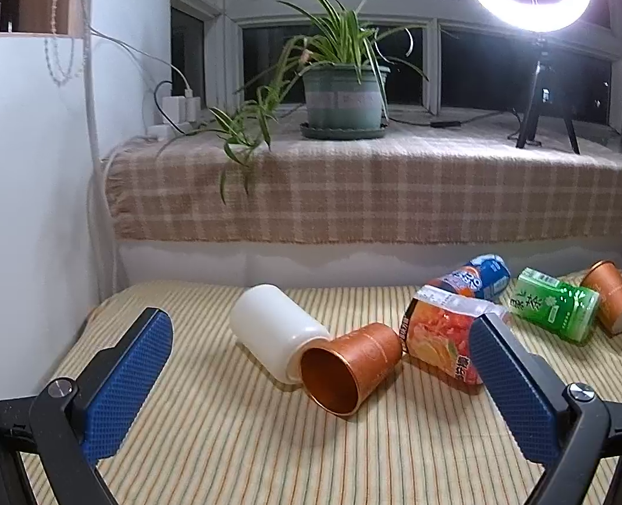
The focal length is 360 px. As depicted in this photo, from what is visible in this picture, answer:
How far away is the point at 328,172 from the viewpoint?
45.8 centimetres

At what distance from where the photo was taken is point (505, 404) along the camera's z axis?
0.267ft

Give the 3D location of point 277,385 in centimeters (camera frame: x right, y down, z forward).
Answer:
(-3.3, 13.4, 34.1)

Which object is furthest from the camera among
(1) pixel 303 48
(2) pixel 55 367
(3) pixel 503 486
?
(1) pixel 303 48

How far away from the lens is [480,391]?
12.28 inches

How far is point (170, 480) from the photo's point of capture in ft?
0.77

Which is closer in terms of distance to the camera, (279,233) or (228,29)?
(279,233)

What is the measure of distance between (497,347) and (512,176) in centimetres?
44.0

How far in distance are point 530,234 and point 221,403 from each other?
1.574ft

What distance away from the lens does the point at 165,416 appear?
296mm

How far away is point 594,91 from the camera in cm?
101.5

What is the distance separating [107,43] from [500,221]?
2.198 feet

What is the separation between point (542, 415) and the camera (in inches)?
2.52

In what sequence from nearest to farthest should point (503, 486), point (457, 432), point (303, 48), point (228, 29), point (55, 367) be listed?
point (503, 486), point (457, 432), point (55, 367), point (303, 48), point (228, 29)

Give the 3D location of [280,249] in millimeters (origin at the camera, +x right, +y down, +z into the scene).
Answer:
(-44, -4, 517)

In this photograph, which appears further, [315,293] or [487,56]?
[487,56]

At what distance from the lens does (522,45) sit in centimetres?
97.5

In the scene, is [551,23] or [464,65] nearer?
[551,23]

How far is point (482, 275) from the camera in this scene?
0.41 meters

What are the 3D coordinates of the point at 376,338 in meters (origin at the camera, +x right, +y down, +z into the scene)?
(0.060, 0.080, 0.322)

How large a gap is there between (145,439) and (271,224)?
1.063 feet

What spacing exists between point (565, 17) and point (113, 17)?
0.76 m

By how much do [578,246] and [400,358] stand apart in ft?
1.32
